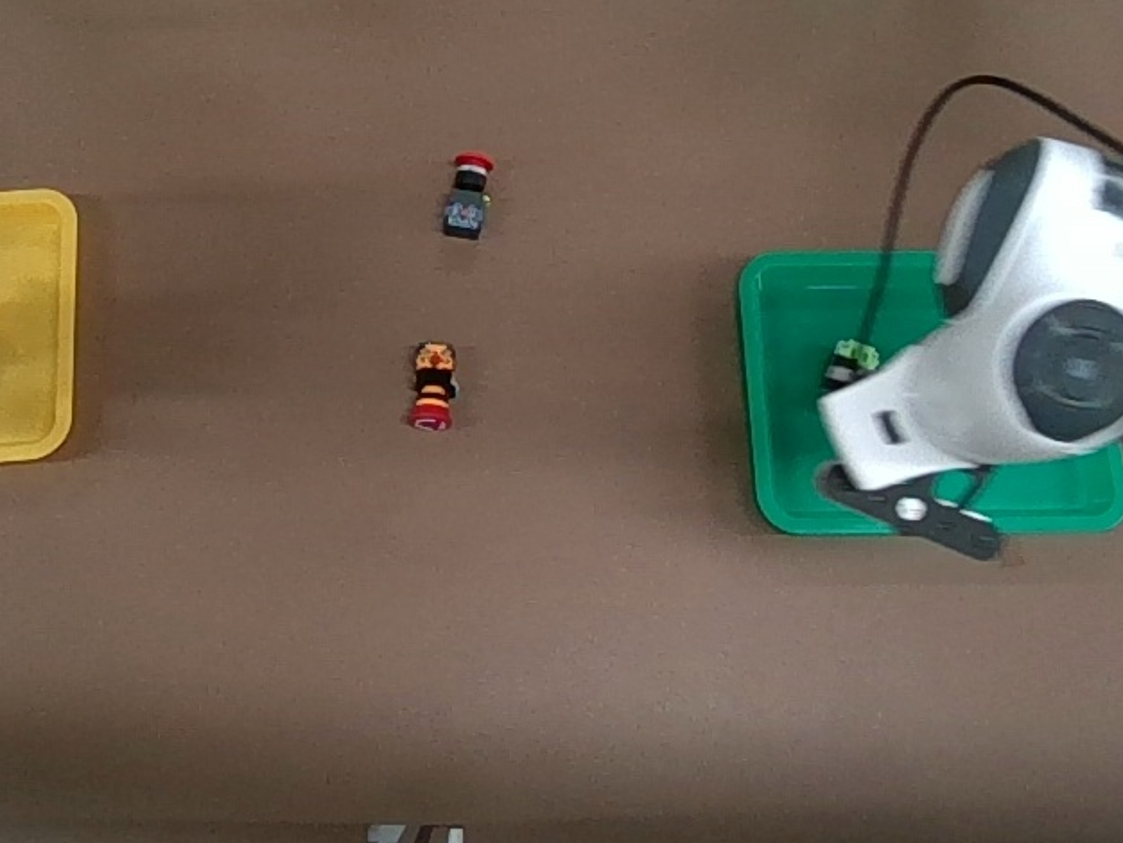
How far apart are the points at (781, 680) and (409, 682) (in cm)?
31.8
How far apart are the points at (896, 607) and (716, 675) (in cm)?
17.1
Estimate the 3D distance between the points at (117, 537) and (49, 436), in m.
0.113
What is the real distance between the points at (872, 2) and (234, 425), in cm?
78.0
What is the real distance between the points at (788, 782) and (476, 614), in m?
0.293
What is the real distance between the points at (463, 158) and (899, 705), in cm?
62.9
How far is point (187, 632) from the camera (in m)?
1.014
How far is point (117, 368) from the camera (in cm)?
109.2
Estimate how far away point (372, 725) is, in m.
0.993
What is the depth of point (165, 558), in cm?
103.6
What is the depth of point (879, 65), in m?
1.194
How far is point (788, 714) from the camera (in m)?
0.995
